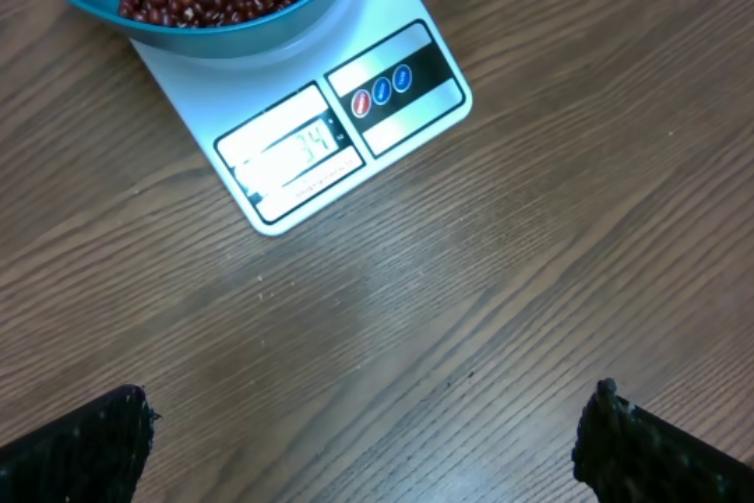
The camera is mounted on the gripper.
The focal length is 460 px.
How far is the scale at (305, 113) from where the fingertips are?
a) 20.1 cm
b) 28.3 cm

a

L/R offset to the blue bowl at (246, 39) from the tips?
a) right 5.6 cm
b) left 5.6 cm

b

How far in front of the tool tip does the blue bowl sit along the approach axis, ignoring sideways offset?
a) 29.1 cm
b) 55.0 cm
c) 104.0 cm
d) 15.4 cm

d

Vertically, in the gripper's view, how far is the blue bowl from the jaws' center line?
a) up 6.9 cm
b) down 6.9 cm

a

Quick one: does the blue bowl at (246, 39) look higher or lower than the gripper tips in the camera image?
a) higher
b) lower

a

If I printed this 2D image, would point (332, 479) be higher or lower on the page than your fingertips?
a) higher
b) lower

b

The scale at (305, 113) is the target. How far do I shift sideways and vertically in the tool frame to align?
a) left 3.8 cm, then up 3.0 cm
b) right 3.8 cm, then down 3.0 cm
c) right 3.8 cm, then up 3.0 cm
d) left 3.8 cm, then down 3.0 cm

a

